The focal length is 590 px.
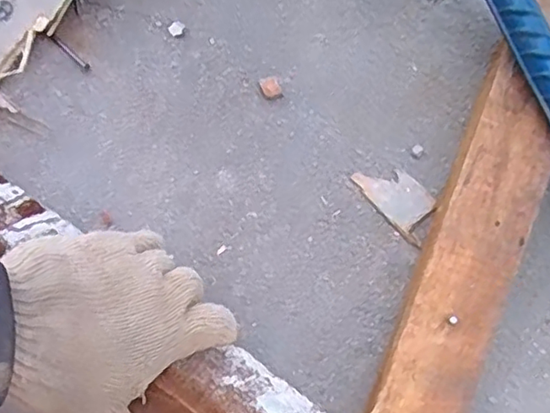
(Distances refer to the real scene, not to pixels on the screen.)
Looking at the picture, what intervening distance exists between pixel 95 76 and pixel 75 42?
0.029 m

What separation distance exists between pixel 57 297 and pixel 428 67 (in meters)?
0.300

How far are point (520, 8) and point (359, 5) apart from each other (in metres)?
0.115

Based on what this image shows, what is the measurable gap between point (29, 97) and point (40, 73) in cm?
1.9

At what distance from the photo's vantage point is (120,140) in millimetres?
434

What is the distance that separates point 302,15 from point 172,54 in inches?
3.92

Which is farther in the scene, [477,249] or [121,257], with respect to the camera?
[477,249]

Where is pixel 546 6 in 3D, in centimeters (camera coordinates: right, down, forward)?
(17.8, -13.1, 39.9)

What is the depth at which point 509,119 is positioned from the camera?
1.278 feet

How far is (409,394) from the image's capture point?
0.363m

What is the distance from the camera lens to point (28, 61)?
430 mm

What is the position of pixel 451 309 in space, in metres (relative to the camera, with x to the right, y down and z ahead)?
(0.110, 0.065, 0.372)

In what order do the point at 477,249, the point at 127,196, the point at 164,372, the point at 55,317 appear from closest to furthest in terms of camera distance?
the point at 55,317, the point at 164,372, the point at 477,249, the point at 127,196

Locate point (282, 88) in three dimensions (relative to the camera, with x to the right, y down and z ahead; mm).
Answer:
(5, -84, 429)

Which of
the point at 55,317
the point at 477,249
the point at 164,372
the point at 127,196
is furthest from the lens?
the point at 127,196

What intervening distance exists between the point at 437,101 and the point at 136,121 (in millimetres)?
218

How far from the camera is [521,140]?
38.7 centimetres

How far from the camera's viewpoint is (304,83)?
434 millimetres

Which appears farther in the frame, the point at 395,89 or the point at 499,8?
the point at 395,89

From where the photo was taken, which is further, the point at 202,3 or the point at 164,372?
the point at 202,3

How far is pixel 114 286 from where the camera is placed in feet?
0.969

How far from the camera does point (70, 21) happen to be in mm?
439

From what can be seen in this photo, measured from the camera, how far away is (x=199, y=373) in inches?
12.61
